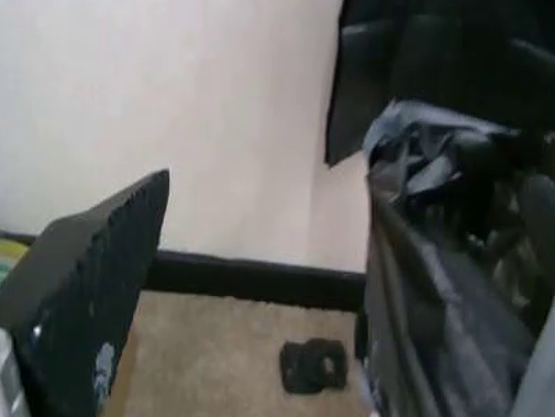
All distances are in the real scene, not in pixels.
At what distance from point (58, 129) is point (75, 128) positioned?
0.018 metres

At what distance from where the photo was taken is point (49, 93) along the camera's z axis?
19.86 inches

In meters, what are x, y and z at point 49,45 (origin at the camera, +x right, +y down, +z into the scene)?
(-0.237, -0.129, 0.481)

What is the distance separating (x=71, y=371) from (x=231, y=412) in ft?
1.544

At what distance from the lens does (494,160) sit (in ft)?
1.027

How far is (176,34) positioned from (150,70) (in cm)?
4.4

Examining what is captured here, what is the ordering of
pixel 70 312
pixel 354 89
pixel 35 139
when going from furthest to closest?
1. pixel 35 139
2. pixel 354 89
3. pixel 70 312

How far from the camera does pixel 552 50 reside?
0.431m

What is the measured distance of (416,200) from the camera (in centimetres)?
31.8

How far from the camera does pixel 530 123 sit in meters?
0.465

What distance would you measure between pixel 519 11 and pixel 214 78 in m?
0.327

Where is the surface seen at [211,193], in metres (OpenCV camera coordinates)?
(-0.079, -0.014, 0.564)

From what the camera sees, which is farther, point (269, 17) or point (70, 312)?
point (269, 17)

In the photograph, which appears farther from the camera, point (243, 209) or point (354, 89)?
point (243, 209)

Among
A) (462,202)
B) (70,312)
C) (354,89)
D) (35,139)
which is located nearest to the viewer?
(70,312)

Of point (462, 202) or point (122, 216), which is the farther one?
point (462, 202)

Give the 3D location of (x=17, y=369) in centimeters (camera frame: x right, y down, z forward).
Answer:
(-4.0, 1.9, 7.3)

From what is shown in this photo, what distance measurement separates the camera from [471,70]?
47.9cm

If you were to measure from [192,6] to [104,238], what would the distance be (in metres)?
0.410

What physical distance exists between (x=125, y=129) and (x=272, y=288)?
246mm

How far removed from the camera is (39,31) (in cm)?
47.6

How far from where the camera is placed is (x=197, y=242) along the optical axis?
596 mm

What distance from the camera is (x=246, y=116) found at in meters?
0.520
